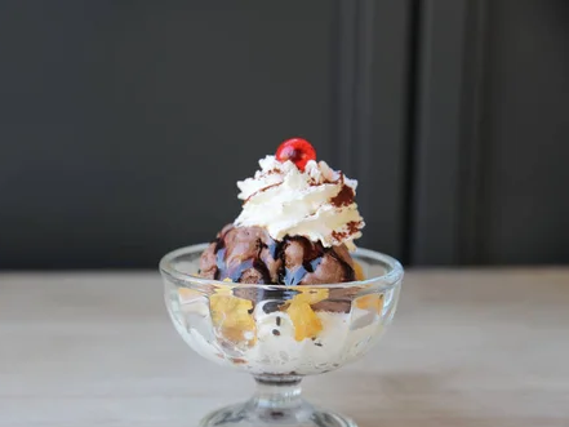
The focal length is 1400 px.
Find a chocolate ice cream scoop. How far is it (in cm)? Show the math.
Pixel: (274, 259)
Edges: (203, 253), (352, 266)
Size in pixels = √((352 - 203)² + (266 - 253)²) = 150 px
True size ≈ 6.4 cm
Distance from the camera = focal length × true size / size in pixels = 1400 × 6.4 / 150 = 59.7 cm
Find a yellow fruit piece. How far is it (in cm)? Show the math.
Pixel: (232, 316)
Edges: (216, 292), (249, 343)
Size in pixels = √((249 - 216)² + (343 - 292)²) = 61 px
True size ≈ 2.5 cm
Distance from the camera = focal length × true size / size in pixels = 1400 × 2.5 / 61 = 57.4 cm
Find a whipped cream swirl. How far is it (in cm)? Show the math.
Pixel: (301, 203)
Edges: (239, 187), (364, 222)
Size in pixels = √((364 - 239)² + (222 - 187)²) = 130 px
True size ≈ 5.6 cm
Distance from the camera = focal length × true size / size in pixels = 1400 × 5.6 / 130 = 60.3 cm
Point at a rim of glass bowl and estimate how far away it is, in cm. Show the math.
Pixel: (358, 285)
Edges: (161, 270), (401, 278)
Size in pixels = √((401 - 161)² + (278 - 270)²) = 240 px
True size ≈ 10.2 cm
Distance from the camera = focal length × true size / size in pixels = 1400 × 10.2 / 240 = 59.5 cm
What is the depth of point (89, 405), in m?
0.65
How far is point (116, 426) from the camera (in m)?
0.62
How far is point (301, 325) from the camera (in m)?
0.56
